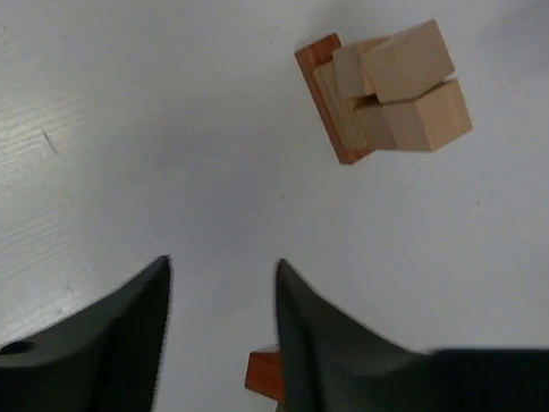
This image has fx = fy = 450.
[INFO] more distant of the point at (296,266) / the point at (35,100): The point at (296,266).
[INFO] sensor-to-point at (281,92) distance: 12 inches.
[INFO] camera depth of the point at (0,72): 10 inches.
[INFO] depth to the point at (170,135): 11 inches.
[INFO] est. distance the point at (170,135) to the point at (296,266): 5 inches.
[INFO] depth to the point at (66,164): 11 inches.
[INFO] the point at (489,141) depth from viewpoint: 15 inches.
